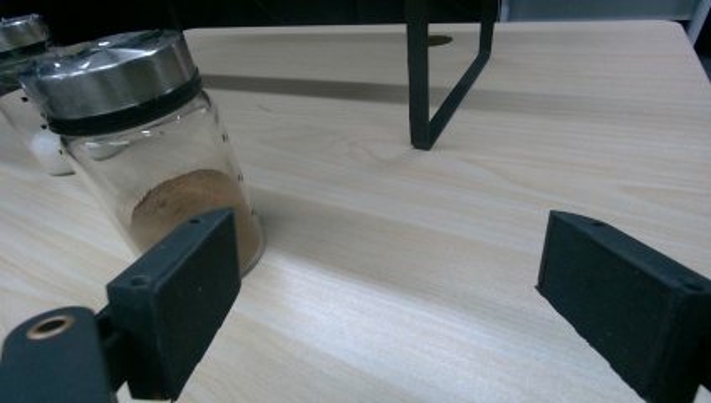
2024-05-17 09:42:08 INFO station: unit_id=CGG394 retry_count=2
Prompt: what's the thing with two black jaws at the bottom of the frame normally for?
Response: It's a gripper, used for grasping and holding objects.

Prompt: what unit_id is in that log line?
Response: The unit_id is CGG394.

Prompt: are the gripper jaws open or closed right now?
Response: Wide open

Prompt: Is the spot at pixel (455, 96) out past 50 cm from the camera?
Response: No.

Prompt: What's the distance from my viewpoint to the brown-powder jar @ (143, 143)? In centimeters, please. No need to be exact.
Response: That's 16 cm.

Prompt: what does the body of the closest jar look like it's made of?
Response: It looks like clear glass.

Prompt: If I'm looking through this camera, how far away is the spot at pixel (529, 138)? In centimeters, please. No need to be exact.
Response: Around 31 cm.

